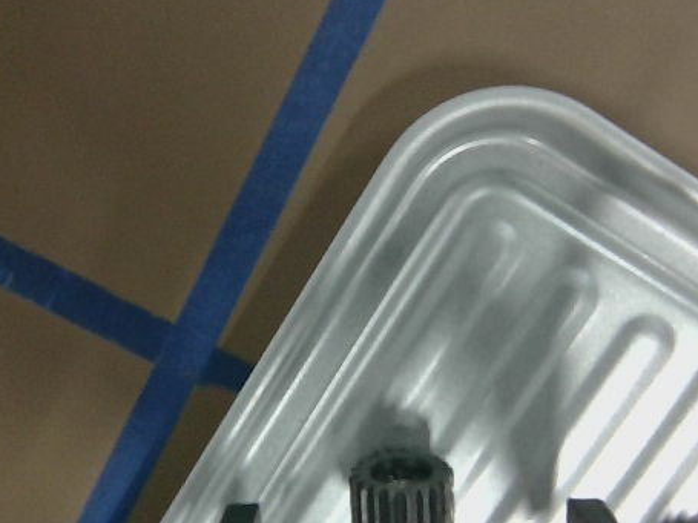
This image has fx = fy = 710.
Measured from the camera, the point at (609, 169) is 14.5 cm away.
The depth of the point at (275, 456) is 15.8 cm.
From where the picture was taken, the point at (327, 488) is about 15.9 cm away.
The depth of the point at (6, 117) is 15.1 cm.
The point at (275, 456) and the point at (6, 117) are 9.2 cm apart.
